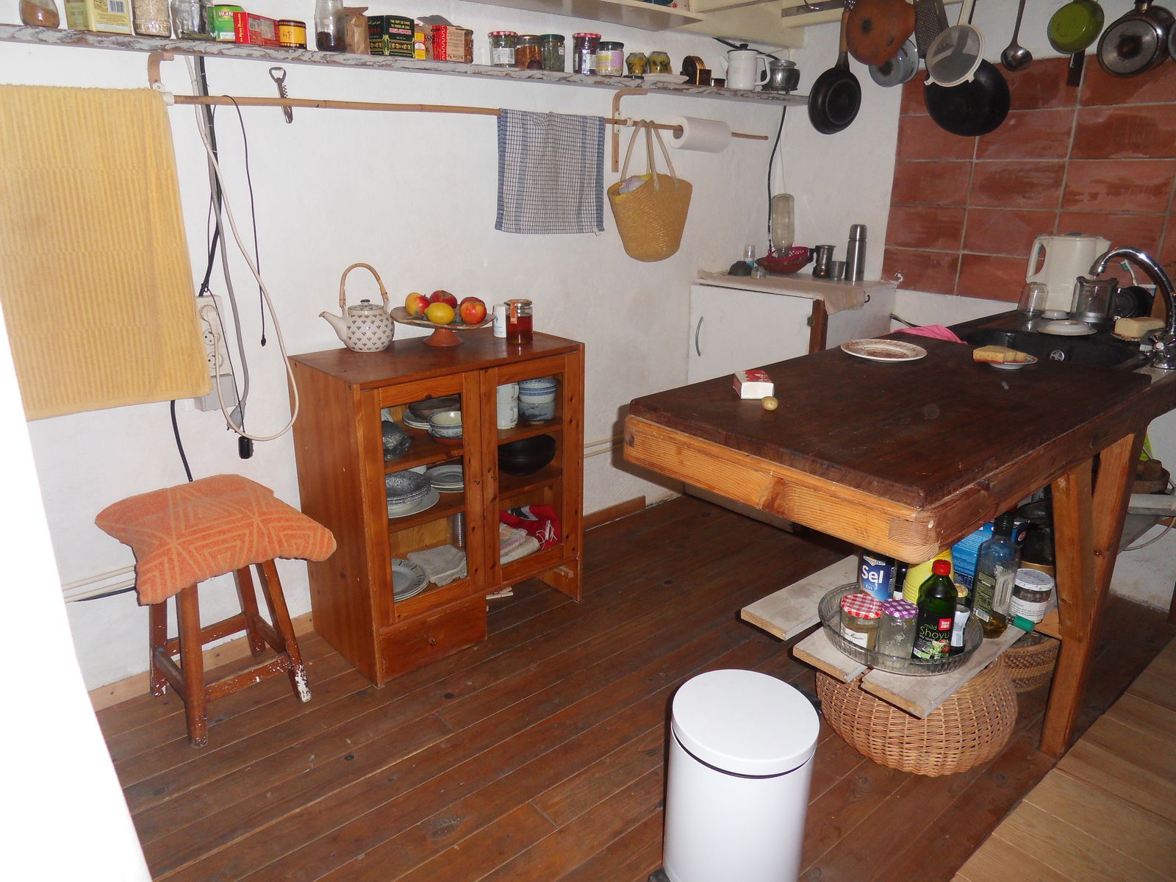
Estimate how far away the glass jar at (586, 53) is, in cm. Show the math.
Edge pixels: (586, 32), (586, 74)
Physical size ≈ 12.9 cm
Size in the image = 74 − 32 = 42 px
Focal length ≈ 810 px
Depth = focal length × physical size ÷ size in the image = 810 × 12.9 ÷ 42 = 248.8 cm
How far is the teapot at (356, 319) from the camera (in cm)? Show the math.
Edge pixels: (359, 262), (359, 352)
Physical size ≈ 24.0 cm
Size in the image = 352 − 262 = 90 px
Depth = focal length × physical size ÷ size in the image = 810 × 24.0 ÷ 90 = 216.0 cm
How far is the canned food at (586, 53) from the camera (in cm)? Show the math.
Edge pixels: (586, 32), (586, 74)
Physical size ≈ 12.8 cm
Size in the image = 74 − 32 = 42 px
Depth = focal length × physical size ÷ size in the image = 810 × 12.8 ÷ 42 = 246.9 cm
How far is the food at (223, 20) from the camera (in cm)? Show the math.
Edge pixels: (225, 4), (225, 41)
Physical size ≈ 8.1 cm
Size in the image = 41 − 4 = 37 px
Depth = focal length × physical size ÷ size in the image = 810 × 8.1 ÷ 37 = 177.3 cm
